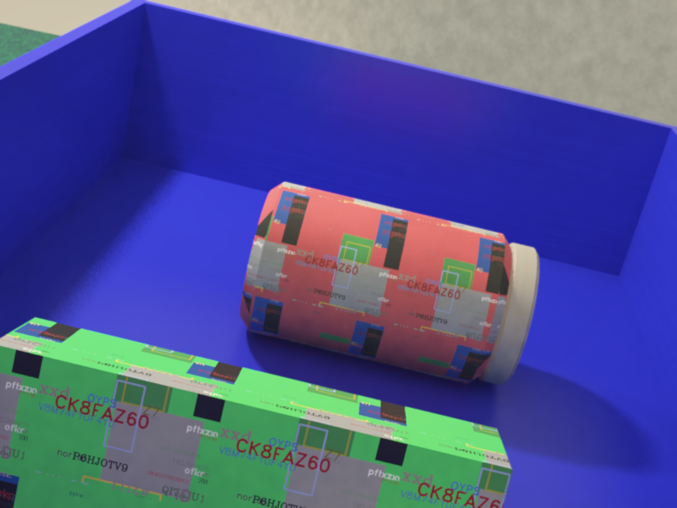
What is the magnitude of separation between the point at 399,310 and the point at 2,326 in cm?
19.9

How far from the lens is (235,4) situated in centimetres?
562.7

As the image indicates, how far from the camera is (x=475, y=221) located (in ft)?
2.533

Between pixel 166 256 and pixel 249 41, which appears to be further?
pixel 249 41

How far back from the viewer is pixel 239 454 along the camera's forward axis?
32.6cm

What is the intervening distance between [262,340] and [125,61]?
0.863 feet

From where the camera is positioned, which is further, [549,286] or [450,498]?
[549,286]

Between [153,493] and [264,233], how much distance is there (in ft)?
0.709

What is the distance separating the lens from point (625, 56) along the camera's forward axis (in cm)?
402.8

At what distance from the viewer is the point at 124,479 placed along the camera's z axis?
32.9cm

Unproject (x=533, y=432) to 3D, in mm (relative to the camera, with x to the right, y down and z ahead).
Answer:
(101, 92, 536)

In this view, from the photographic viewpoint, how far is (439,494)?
1.067 ft

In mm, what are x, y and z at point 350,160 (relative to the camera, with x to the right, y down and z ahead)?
(9, -69, 764)

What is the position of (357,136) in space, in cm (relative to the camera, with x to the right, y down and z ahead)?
(1.4, -8.6, 75.7)

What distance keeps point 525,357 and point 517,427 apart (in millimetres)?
85

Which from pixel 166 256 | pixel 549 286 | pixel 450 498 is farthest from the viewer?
pixel 549 286

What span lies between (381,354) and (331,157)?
0.256m

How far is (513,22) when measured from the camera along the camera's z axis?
437.8 centimetres

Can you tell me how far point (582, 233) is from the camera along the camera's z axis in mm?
767

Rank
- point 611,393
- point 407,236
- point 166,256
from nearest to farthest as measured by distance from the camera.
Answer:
point 407,236 < point 611,393 < point 166,256

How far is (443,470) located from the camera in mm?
324

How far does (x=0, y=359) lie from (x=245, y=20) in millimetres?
5435

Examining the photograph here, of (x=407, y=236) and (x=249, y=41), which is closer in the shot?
(x=407, y=236)
